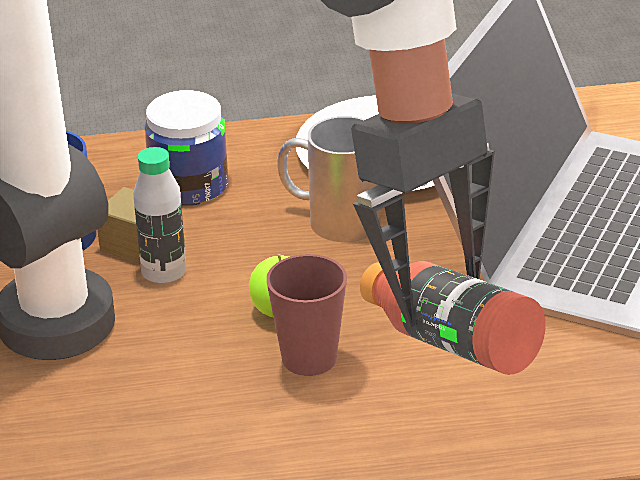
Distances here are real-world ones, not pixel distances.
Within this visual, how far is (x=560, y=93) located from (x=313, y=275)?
1.390ft

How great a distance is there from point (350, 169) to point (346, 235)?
81mm

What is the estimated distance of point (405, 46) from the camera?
1.043 metres

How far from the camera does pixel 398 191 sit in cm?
109.2

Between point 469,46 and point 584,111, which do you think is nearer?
point 469,46

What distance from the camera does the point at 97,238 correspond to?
175.3 centimetres

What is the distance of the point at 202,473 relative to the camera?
4.783 ft

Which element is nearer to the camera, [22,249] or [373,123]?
[373,123]

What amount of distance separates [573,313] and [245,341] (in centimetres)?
31.7

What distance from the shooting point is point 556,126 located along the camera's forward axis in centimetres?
181.0

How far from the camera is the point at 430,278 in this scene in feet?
3.744

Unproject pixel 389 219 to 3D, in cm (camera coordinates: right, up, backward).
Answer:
(4.6, 1.4, -111.1)

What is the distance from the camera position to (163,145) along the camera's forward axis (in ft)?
5.754

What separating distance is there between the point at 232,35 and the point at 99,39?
0.984 ft

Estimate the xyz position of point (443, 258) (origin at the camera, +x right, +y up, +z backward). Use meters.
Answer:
(0.126, -0.019, -1.710)

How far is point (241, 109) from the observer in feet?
11.503

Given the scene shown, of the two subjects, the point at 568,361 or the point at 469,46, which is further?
the point at 469,46
